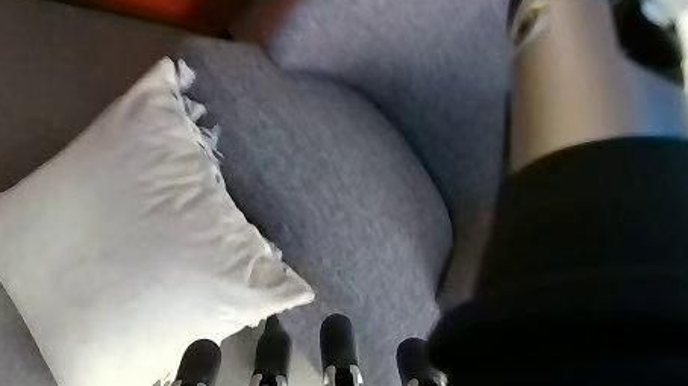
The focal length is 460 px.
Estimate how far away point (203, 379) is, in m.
0.131
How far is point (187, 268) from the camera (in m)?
0.567
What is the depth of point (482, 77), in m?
1.028
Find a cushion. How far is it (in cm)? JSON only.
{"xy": [128, 259], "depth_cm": 57.5}
